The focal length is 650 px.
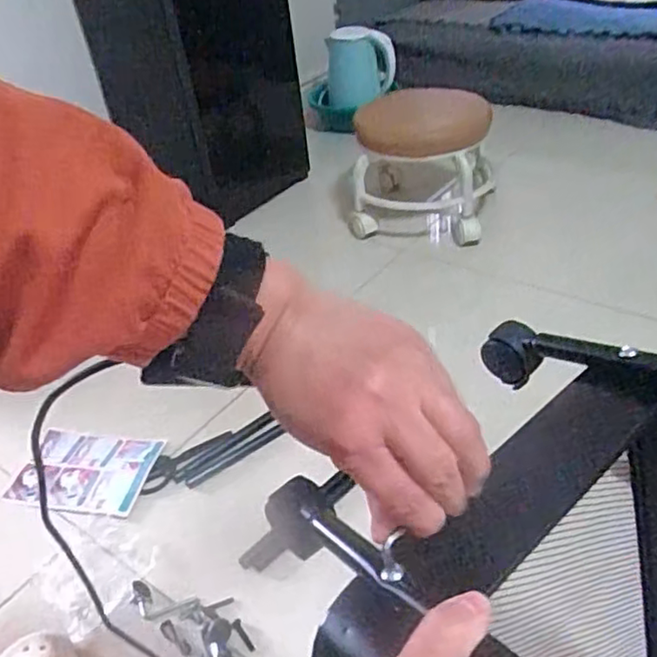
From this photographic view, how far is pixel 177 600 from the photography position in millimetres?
759

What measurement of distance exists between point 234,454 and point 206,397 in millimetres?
216

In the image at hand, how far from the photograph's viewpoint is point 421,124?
1338 millimetres

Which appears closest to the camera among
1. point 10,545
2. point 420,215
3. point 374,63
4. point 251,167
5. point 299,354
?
point 299,354

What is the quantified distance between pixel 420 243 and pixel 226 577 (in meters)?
0.86

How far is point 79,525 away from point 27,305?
698 mm

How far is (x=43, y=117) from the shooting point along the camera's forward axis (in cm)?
25.0

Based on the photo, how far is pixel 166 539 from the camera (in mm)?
826

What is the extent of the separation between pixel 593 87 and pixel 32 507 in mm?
1767

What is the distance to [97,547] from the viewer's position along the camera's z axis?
82.4cm

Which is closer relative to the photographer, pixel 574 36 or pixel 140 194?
pixel 140 194

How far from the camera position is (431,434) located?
10.55 inches

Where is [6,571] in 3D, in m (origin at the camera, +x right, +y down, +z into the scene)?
(-0.408, 0.308, 0.821)

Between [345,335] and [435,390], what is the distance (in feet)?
0.16

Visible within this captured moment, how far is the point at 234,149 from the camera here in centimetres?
165.4

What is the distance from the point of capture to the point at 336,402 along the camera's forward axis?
0.863ft

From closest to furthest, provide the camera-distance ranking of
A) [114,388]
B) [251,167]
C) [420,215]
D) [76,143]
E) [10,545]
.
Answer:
1. [76,143]
2. [10,545]
3. [114,388]
4. [420,215]
5. [251,167]

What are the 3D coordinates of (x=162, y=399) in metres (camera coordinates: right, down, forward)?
(-0.287, 0.123, 1.125)

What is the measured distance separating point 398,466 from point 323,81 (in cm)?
187.5

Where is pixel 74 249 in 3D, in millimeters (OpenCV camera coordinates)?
(-96, -30, 246)

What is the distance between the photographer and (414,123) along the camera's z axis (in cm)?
134.3

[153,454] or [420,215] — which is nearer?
[153,454]

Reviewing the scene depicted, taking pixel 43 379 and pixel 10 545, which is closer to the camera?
pixel 43 379
